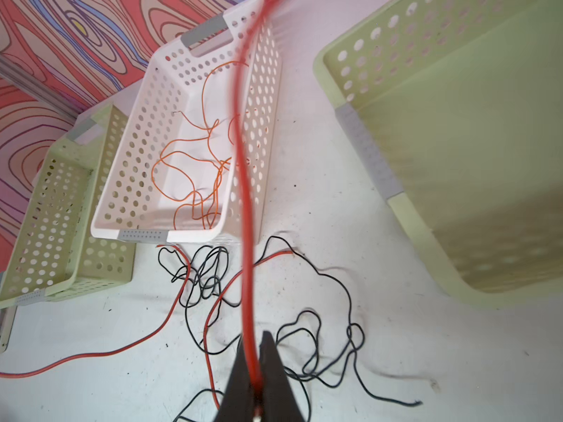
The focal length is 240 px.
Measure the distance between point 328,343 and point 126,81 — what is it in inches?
29.45

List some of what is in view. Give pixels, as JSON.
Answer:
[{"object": "red strand", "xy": [243, 219]}]

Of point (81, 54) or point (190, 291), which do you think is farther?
point (81, 54)

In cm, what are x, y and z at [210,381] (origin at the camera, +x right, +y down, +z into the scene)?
(-7.4, 16.4, 23.6)

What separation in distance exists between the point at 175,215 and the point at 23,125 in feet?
2.097

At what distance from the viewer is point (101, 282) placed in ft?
0.972

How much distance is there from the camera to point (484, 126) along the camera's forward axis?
0.222 meters

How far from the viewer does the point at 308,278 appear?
236 mm

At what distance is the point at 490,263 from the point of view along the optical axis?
0.621ft

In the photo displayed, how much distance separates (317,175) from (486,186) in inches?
5.43

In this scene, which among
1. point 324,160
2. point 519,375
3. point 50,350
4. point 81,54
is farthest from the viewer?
point 81,54

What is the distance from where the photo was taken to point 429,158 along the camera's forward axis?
22.9cm

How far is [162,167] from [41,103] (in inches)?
23.58

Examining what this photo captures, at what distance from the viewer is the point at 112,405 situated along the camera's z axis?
0.271 m

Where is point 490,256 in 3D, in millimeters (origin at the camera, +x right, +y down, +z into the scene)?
(149, 31, 190)

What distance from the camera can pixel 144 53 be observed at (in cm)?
53.5

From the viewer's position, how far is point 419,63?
0.831ft

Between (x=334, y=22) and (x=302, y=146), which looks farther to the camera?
(x=334, y=22)
